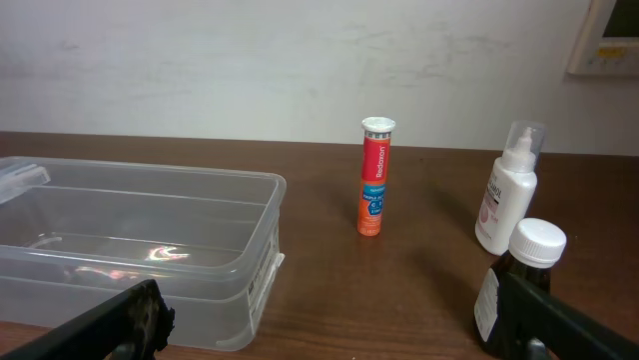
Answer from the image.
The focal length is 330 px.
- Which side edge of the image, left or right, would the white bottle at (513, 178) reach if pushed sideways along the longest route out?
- Left
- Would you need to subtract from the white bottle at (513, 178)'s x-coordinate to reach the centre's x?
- Yes
